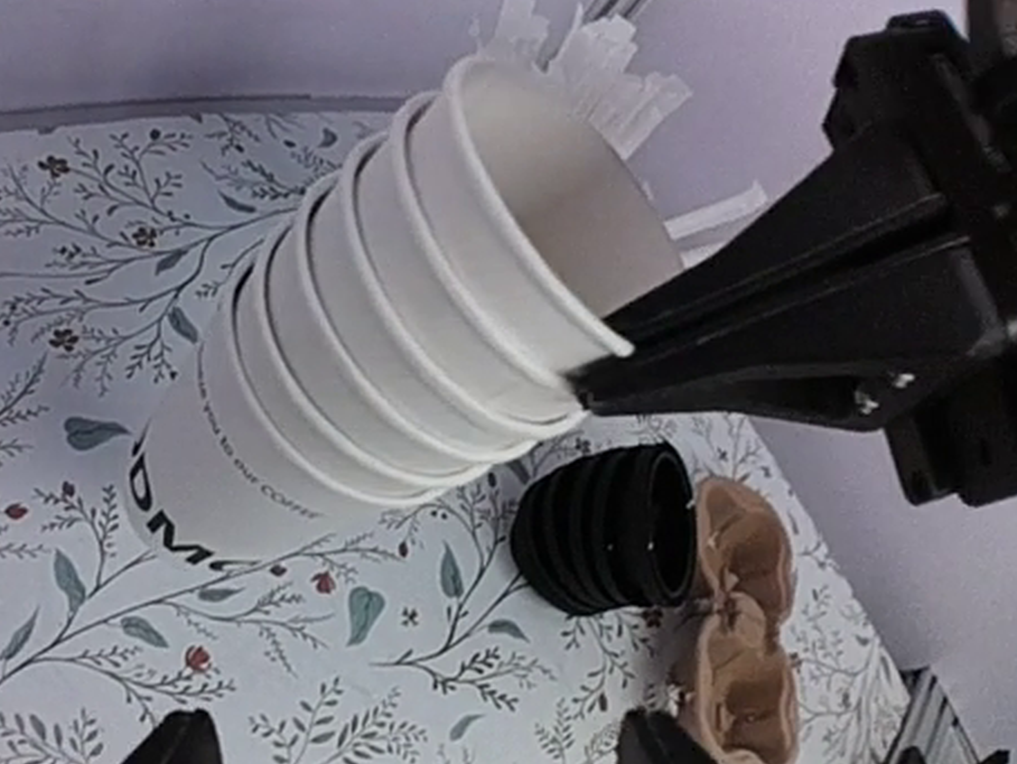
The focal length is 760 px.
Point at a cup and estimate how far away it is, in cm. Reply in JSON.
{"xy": [440, 312], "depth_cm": 14.9}
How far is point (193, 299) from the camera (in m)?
0.420
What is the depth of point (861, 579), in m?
0.664
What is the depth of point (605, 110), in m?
0.362
